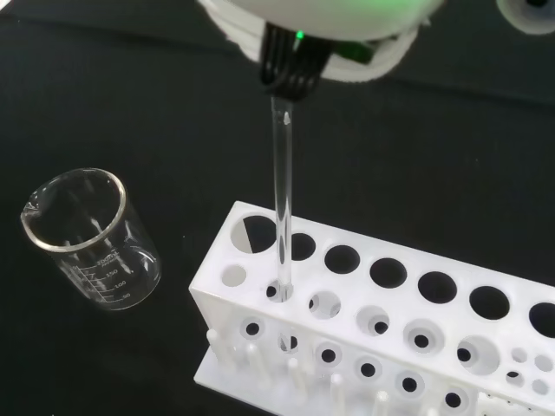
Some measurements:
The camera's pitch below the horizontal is 54°.
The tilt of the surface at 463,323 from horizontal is 3°.
